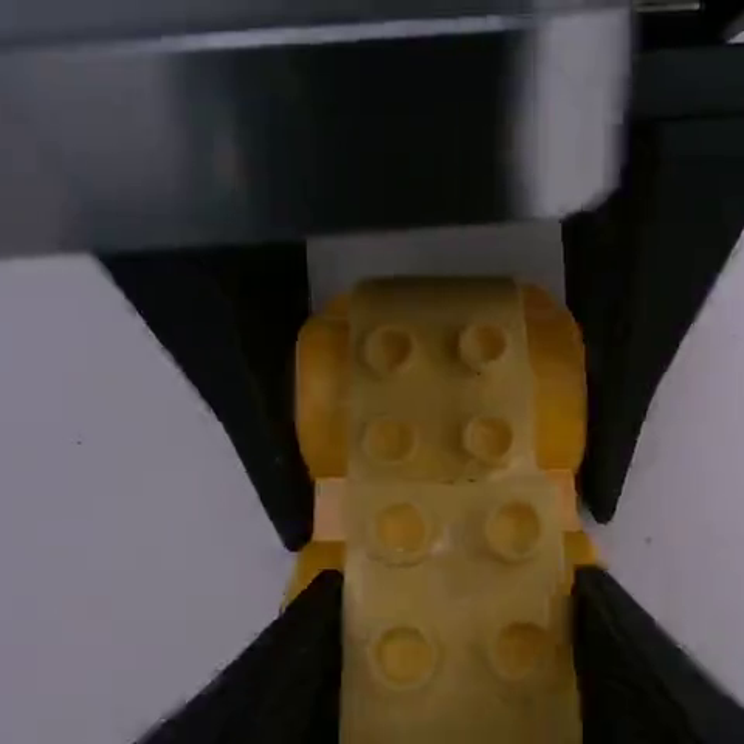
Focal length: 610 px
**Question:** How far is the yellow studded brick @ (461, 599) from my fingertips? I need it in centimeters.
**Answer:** approximately 1.4 cm

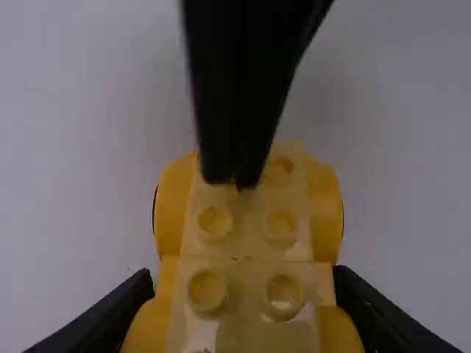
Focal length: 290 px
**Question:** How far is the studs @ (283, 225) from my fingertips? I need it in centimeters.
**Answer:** approximately 3.8 cm

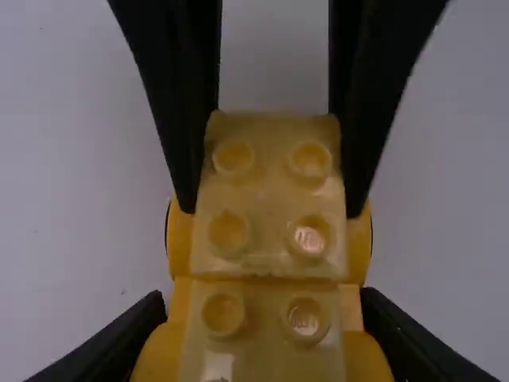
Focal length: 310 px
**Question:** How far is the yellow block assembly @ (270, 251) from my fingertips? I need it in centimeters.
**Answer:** approximately 3.7 cm

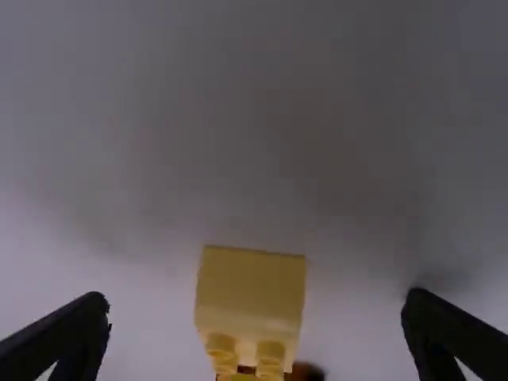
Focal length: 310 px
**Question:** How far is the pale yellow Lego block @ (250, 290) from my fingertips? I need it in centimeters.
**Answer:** approximately 0.7 cm

